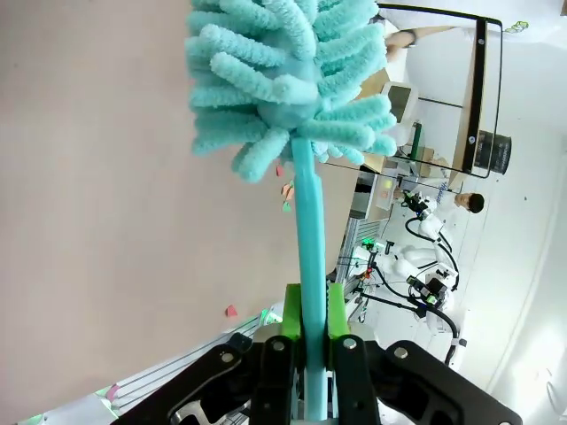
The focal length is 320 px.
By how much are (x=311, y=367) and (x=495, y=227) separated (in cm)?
372.2

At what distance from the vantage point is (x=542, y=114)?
2.635m

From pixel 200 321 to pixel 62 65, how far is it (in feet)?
1.462

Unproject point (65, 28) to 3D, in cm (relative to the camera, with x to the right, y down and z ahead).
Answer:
(-20.2, -17.4, 20.7)

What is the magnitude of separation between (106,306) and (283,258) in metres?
0.480

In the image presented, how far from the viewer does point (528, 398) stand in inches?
78.59

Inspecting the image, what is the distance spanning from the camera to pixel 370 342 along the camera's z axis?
10.4 centimetres

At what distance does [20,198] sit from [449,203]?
372.4 cm

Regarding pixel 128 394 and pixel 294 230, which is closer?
pixel 128 394

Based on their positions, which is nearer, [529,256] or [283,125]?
[283,125]

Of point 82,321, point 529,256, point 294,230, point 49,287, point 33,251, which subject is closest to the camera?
point 33,251

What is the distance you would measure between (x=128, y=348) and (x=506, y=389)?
379.2cm

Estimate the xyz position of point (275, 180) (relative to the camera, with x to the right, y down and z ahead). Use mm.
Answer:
(-18, -75, 639)

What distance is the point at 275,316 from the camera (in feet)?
3.518

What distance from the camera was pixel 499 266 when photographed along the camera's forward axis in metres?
2.995

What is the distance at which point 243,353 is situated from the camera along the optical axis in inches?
3.96

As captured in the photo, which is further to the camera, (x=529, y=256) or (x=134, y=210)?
(x=529, y=256)

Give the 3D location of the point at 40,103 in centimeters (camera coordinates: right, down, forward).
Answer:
(-21.9, -10.2, 21.4)

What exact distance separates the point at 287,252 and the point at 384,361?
2.237 feet

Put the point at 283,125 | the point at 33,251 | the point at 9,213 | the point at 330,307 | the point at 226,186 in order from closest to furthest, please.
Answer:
the point at 283,125 < the point at 330,307 < the point at 9,213 < the point at 33,251 < the point at 226,186

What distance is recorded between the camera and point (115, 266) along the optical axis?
344mm

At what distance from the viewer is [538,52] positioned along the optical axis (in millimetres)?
2497

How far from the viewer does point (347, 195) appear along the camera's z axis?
111.2 cm
